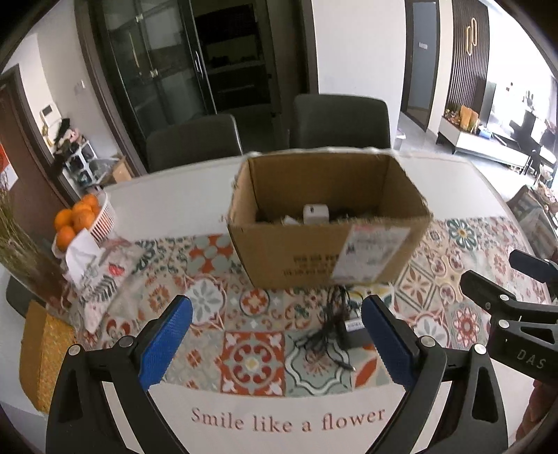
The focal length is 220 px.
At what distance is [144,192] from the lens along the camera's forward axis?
574 mm

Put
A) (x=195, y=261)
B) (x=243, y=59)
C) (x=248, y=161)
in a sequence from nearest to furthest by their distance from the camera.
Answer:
(x=248, y=161)
(x=195, y=261)
(x=243, y=59)

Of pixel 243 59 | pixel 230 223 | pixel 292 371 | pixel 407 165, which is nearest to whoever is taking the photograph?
pixel 230 223

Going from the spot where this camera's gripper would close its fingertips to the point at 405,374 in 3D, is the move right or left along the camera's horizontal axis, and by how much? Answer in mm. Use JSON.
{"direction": "right", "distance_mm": 48}

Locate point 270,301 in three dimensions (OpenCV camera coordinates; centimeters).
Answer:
(-0.9, 10.1, 32.7)

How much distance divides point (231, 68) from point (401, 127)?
2.497 meters

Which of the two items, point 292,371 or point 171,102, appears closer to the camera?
point 292,371

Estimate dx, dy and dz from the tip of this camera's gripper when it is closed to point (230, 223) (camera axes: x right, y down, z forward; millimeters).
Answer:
(-49, -50, 95)

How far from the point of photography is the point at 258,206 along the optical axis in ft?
1.261

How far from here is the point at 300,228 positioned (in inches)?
8.41

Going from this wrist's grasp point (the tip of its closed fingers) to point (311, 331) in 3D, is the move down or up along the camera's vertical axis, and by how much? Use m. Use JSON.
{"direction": "down", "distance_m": 0.102}

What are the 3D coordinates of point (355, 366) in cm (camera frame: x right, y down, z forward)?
(11.0, 18.1, 24.8)

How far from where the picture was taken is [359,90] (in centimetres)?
107.5

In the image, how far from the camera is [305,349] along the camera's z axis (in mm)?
274

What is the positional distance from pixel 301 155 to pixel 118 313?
455 mm

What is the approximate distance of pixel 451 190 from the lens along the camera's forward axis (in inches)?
17.15

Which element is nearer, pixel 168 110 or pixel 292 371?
pixel 292 371

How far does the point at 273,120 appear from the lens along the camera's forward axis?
1.520 m

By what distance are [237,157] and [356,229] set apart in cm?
49.8

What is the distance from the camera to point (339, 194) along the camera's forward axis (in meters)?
0.353

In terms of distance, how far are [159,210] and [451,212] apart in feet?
2.429

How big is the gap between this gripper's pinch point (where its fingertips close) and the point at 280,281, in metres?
0.181

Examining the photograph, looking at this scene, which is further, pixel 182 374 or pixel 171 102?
pixel 171 102

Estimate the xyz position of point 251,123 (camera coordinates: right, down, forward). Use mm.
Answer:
(-318, -1475, 2482)

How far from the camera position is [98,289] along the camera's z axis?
0.311 meters

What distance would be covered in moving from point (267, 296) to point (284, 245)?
5.14 inches

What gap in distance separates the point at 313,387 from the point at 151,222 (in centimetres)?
50.1
